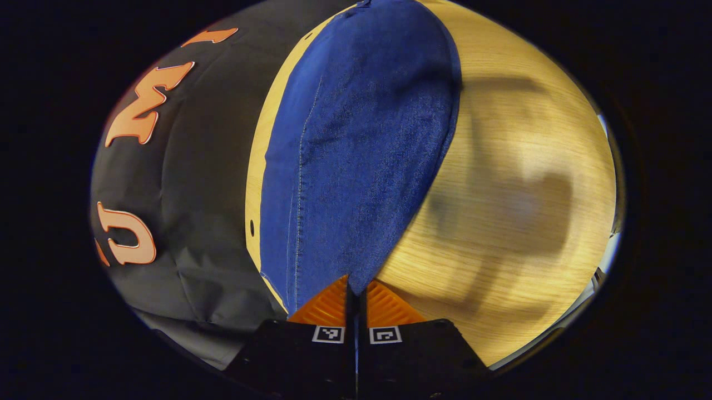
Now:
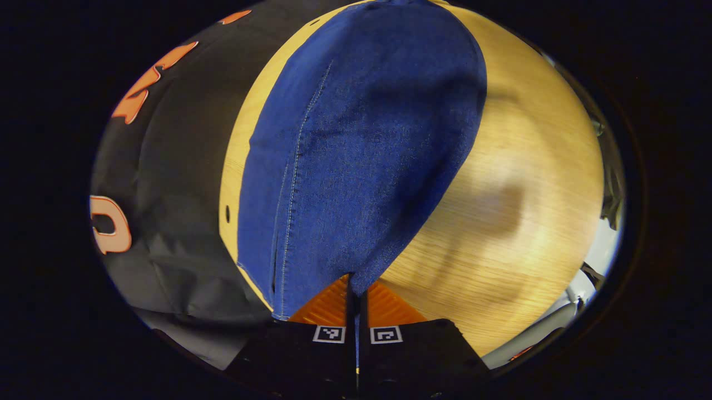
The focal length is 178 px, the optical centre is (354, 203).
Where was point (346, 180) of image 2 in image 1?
[343, 183]
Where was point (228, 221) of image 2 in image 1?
[252, 235]
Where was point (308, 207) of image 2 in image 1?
[314, 213]
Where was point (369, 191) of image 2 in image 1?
[363, 191]
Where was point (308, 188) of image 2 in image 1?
[313, 195]
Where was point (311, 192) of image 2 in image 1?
[316, 198]
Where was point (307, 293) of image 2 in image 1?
hidden
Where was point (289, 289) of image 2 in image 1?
[304, 295]
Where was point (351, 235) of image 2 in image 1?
[352, 236]
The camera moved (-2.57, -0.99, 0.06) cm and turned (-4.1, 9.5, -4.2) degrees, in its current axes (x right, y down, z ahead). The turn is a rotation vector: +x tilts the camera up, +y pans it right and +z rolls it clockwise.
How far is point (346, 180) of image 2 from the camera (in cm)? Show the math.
In image 1: (343, 183)
Lens distortion: small
Without the rotation = (343, 183) rotated by (4.1, -9.5, 4.2) degrees = (315, 167)
Parallax in x = 315 − 346 = -31 px
Pixels from centre = 315 − 354 = -39 px
Depth = (focal length × move right − pixels from centre × move ahead) / parallax = (178 × (-2.57) − (-39) × 0.06) / (-31) = (-457.46 − (-2.34)) / (-31) = -455.12 / (-31) = 14.7 cm
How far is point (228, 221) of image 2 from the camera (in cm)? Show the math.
In image 1: (252, 235)
Lens distortion: too large to triangulate
Depth by eye ≈ 43.4 cm
